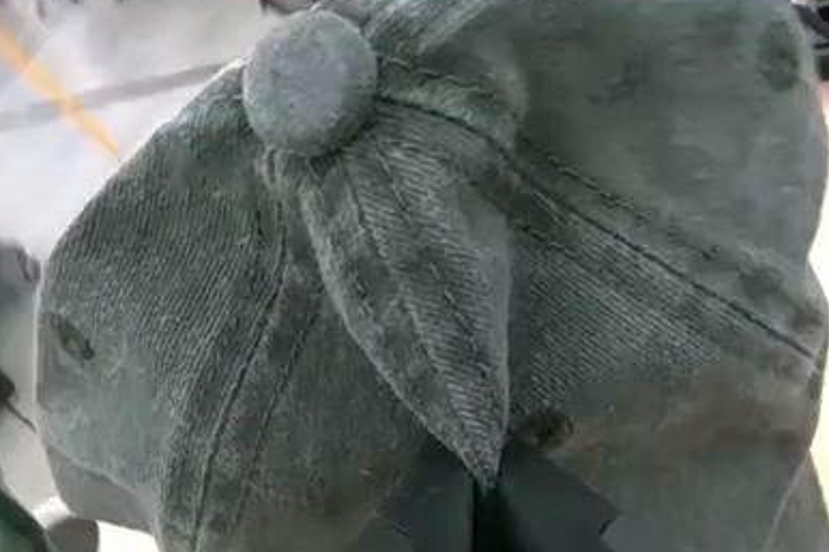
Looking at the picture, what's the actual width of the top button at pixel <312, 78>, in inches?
Approx. 0.7 inches.
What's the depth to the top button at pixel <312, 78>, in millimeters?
Approx. 89 millimeters.
